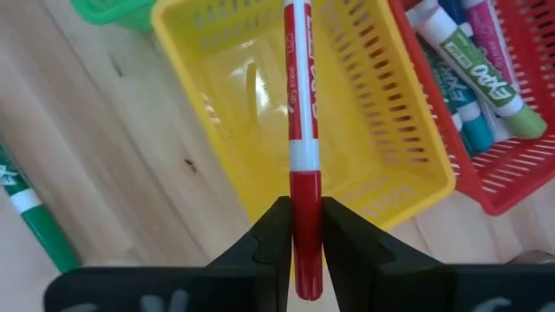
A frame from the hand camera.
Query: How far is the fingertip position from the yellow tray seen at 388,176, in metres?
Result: Close to 0.113 m.
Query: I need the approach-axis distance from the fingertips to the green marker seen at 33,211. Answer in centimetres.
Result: About 4.7 cm along the axis.
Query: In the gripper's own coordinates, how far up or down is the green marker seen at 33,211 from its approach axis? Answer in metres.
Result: It's 0.033 m down in the gripper's frame.
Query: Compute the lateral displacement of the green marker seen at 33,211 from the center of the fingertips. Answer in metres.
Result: It comes to 0.156 m to the left.
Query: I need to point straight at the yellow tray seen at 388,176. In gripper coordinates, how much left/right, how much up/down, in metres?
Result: It's 0.067 m to the right and 0.027 m down.
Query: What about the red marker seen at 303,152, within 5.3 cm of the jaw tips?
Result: Yes.
